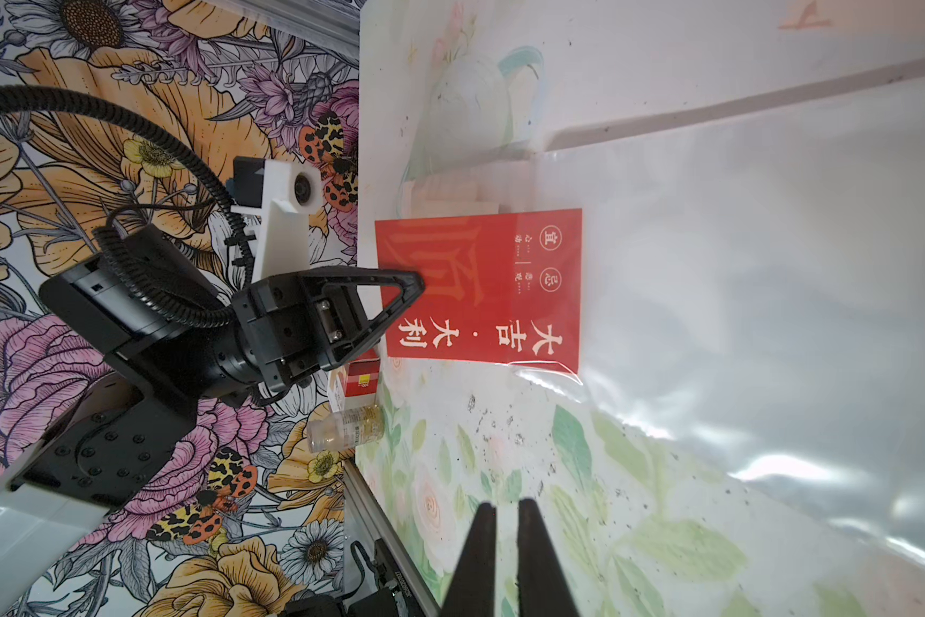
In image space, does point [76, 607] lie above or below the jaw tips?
Below.
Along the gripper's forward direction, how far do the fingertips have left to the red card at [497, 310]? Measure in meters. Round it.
~0.15 m.
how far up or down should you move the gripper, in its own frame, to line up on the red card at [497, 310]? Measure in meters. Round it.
0.02 m down.
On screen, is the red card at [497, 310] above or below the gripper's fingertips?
Above.
